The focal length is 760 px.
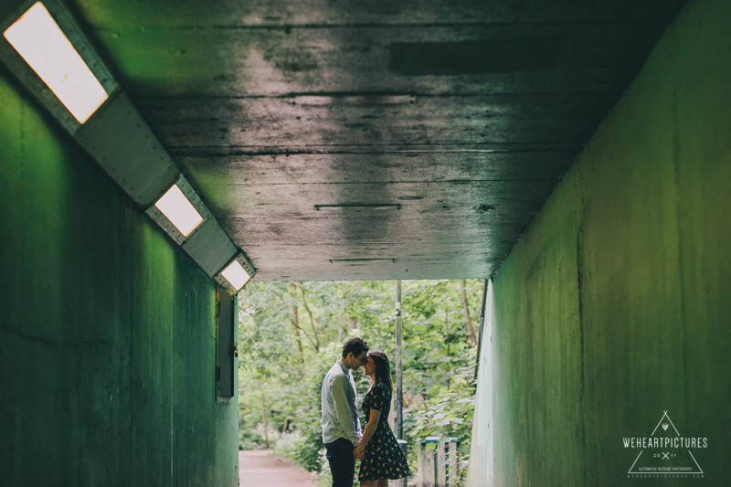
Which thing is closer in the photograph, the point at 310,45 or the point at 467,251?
the point at 310,45

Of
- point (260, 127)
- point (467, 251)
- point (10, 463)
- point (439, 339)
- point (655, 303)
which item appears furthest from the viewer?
point (439, 339)

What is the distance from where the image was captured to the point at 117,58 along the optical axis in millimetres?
3561

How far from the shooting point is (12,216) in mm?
3094

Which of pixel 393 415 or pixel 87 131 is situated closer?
pixel 87 131

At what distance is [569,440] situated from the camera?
545cm

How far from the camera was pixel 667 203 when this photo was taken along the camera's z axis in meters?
3.46

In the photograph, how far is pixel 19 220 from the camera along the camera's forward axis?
10.4 ft

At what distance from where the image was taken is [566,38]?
11.5 feet

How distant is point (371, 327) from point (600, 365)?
60.0 feet

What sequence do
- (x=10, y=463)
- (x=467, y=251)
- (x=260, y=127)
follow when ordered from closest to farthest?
(x=10, y=463), (x=260, y=127), (x=467, y=251)

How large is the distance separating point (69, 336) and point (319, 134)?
1944 mm

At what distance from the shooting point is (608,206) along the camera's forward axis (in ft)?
14.6

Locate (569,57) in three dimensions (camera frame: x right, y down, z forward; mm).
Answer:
(1000, -913, 3703)

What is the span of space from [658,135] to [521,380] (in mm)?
4571

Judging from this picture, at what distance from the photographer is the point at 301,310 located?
2947 cm

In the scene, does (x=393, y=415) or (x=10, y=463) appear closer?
(x=10, y=463)

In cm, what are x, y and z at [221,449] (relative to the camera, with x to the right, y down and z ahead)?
(-174, 249, 916)

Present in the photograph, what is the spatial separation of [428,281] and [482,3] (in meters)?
17.8

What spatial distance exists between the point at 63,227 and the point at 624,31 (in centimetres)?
281

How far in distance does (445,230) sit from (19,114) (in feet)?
16.8

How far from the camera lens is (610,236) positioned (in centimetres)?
438

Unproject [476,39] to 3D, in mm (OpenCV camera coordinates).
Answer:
(514, -944, 3504)
